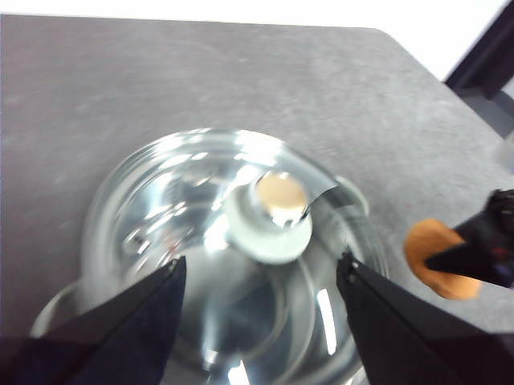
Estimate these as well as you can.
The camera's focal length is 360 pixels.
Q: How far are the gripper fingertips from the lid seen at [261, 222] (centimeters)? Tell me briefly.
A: The distance separating the lid seen at [261, 222] from the fingertips is 11.7 cm.
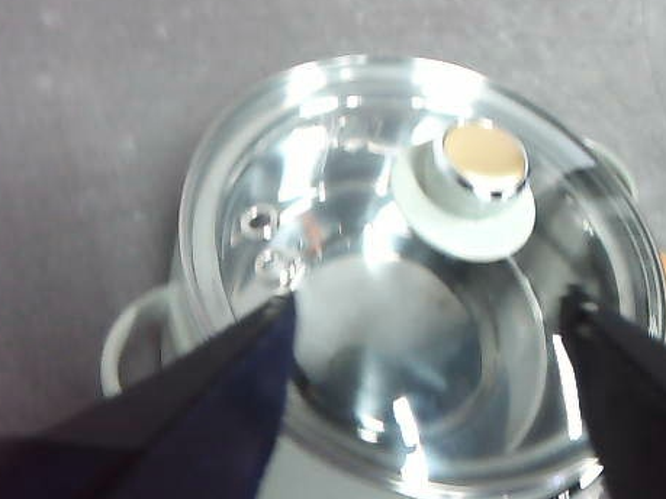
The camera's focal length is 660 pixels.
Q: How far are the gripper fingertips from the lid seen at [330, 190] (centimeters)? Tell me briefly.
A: The distance separating the lid seen at [330, 190] from the fingertips is 27.5 cm.
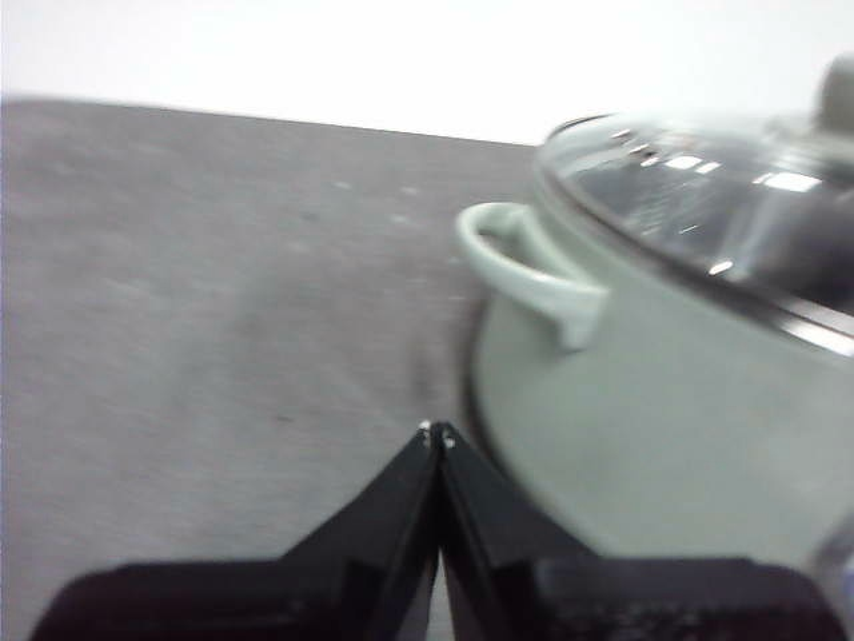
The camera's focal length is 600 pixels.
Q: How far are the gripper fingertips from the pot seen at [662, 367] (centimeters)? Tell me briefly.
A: The distance separating the pot seen at [662, 367] from the fingertips is 9.6 cm.
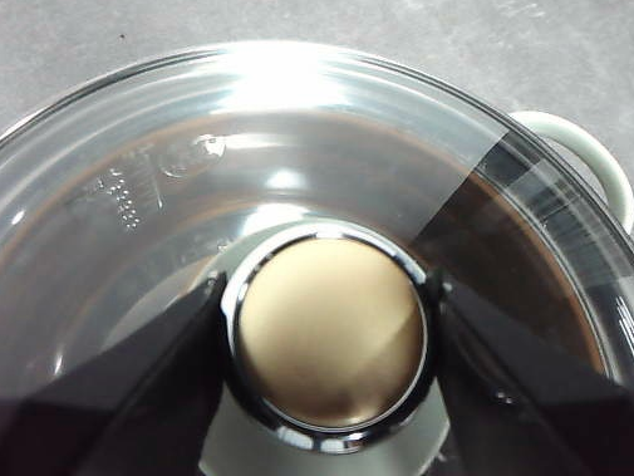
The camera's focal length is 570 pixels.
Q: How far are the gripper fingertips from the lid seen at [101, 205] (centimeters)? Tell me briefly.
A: The distance separating the lid seen at [101, 205] from the fingertips is 10.5 cm.
